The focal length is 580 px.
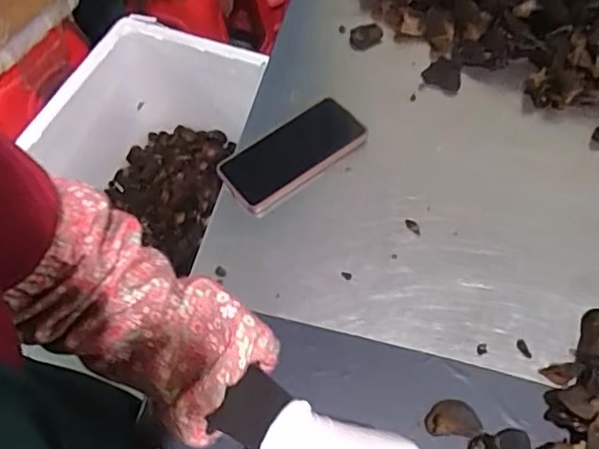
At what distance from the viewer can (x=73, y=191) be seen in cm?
40.8

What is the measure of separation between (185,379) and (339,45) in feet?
1.656

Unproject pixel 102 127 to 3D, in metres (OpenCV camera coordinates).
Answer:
(-0.395, -0.195, 1.166)

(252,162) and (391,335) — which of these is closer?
(391,335)

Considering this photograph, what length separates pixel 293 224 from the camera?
58.2 centimetres

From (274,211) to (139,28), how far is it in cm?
64.0

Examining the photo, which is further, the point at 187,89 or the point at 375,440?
the point at 187,89

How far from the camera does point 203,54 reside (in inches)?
42.12

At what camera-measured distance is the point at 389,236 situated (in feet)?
1.867

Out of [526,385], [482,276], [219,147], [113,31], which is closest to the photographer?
[526,385]

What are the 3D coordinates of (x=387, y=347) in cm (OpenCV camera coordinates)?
(7.8, 10.8, 51.2)

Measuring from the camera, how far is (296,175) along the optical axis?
1.985ft

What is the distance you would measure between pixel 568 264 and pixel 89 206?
0.430m

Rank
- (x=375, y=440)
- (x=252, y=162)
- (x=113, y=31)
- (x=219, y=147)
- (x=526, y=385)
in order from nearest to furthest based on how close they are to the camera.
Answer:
1. (x=375, y=440)
2. (x=526, y=385)
3. (x=252, y=162)
4. (x=113, y=31)
5. (x=219, y=147)

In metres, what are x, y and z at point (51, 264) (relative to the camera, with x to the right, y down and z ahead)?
(-0.162, 0.026, 0.379)

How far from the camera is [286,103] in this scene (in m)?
0.690

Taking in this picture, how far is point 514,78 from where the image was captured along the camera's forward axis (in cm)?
66.1

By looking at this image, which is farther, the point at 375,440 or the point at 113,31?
the point at 113,31

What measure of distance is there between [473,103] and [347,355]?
0.341 metres

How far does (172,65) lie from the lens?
3.705 ft

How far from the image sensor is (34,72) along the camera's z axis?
124.0cm

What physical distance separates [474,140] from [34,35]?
984mm

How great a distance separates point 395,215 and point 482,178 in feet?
0.366
